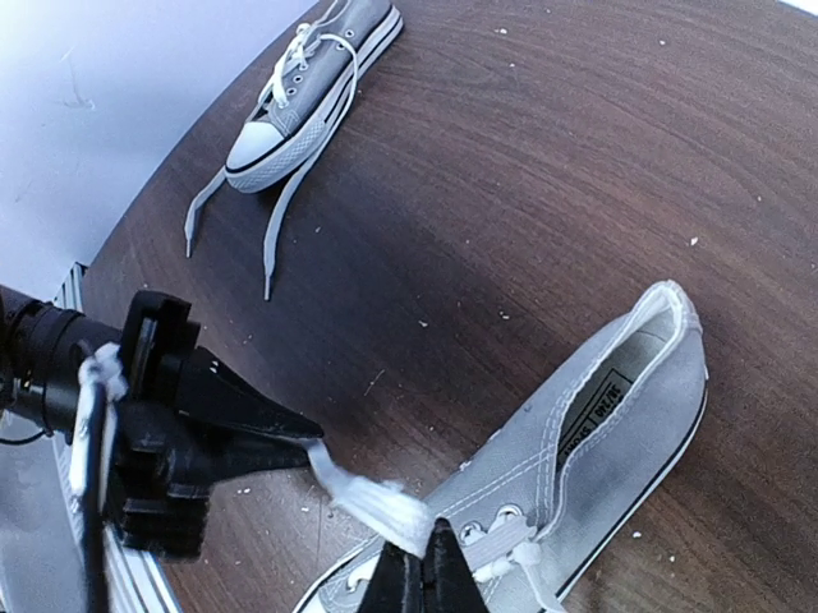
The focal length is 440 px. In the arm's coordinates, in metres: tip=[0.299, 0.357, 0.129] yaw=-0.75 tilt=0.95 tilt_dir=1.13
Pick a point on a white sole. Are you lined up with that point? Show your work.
White sole: at (271, 169)
Going straight down, the gripper lands at: (483, 525)
Error right in the picture ~ -0.164 m
Error up in the picture ~ 0.258 m
Picture right, in the arm's axes = (cos(yaw), sin(yaw)) = (cos(-0.75), sin(-0.75)) = (0.732, -0.682)
Picture up, in the arm's axes = (-sin(yaw), cos(yaw)) = (0.682, 0.732)
Move = error right * picture right + error up * picture up = -0.164 * (0.732, -0.682) + 0.258 * (0.682, 0.732) = (0.056, 0.301) m
New position = tip + move = (0.299, 0.357) + (0.056, 0.301) = (0.355, 0.658) m
Distance to move = sqrt(0.056**2 + 0.301**2) = 0.306 m
Lined up (within 0.02 m)? 0.306 >= 0.02, so no
